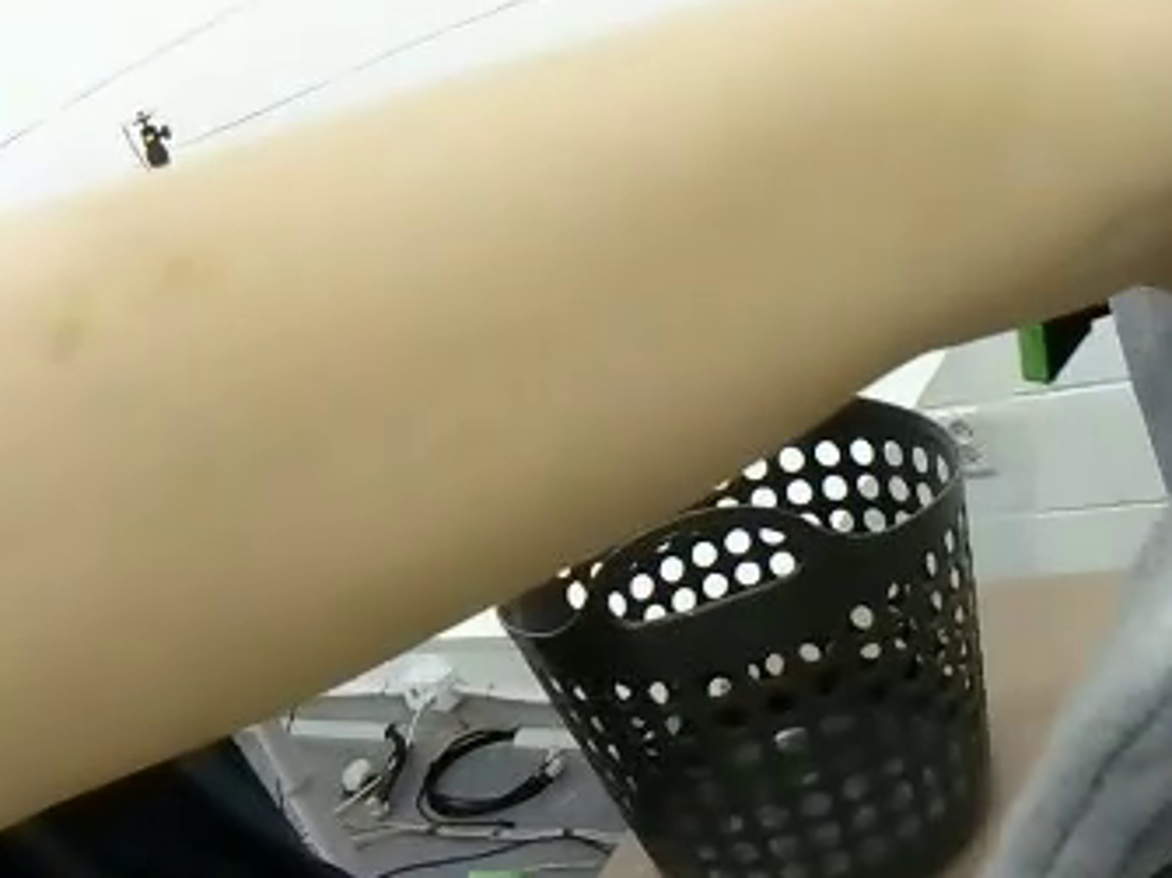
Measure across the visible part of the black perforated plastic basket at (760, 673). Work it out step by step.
Physical size ≈ 19.6 cm
Edges: (616, 800), (974, 594)
Size in pixels = √((974 - 616)² + (800 - 594)²) = 413 px
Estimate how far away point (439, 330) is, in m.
0.143
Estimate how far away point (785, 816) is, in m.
0.560
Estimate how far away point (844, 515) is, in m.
0.721
